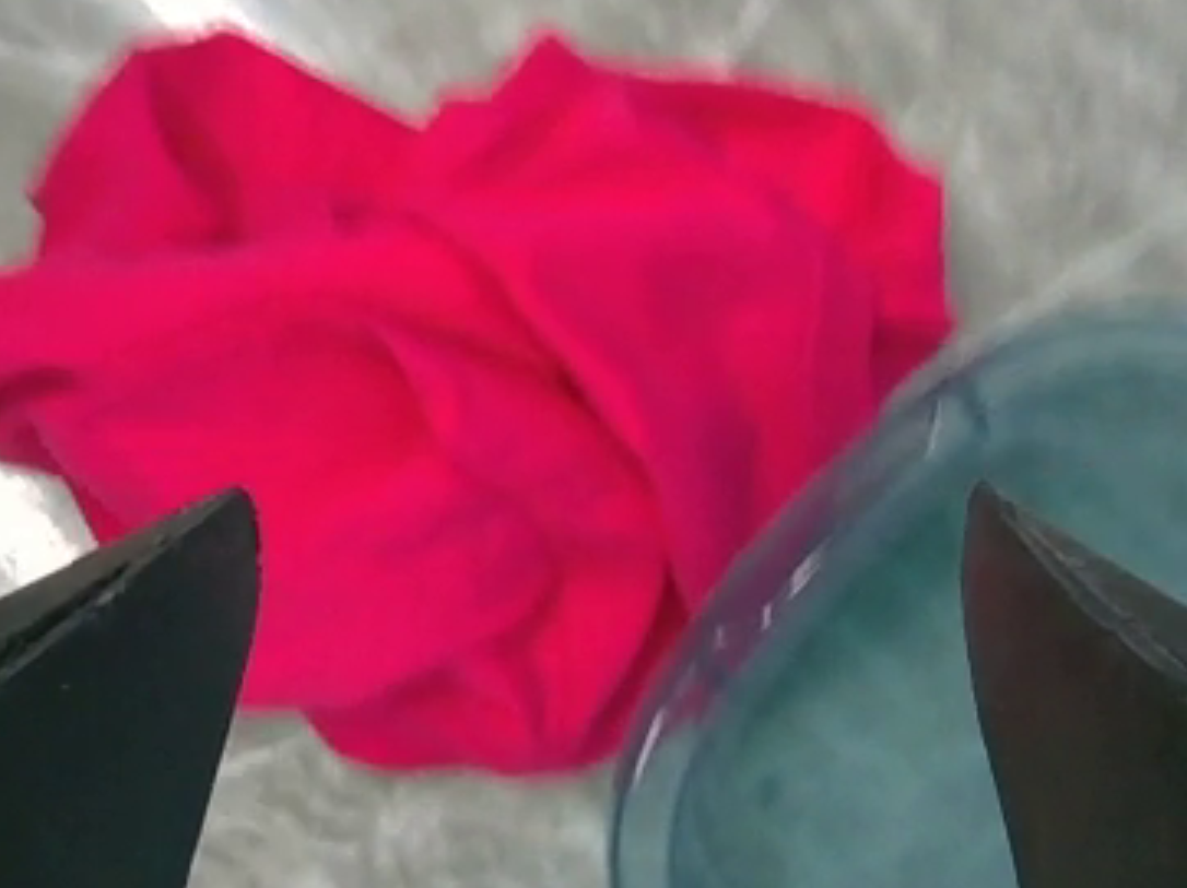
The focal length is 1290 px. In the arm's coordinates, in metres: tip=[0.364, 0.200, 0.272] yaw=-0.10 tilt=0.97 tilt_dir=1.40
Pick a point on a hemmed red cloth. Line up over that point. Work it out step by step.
Hemmed red cloth: at (516, 352)
Going straight down, the gripper lands at: (564, 497)
Gap right in the picture ≈ -0.013 m
Gap up in the picture ≈ 0.036 m
Picture right, in the arm's axes = (cos(yaw), sin(yaw)) = (cos(-0.10), sin(-0.10)) = (0.995, -0.100)
Picture up, in the arm's axes = (-sin(yaw), cos(yaw)) = (0.100, 0.995)
Move = gap right · picture right + gap up · picture up = -0.013 · (0.995, -0.100) + 0.036 · (0.100, 0.995) = (-0.009, 0.037) m
Goal = tip + move = (0.364, 0.200) + (-0.009, 0.037) = (0.355, 0.237) m
Distance to move = √((-0.009)² + 0.037²) = 0.038 m
Lined up before moving (within 0.02 m)? 0.038 ≥ 0.02, so no
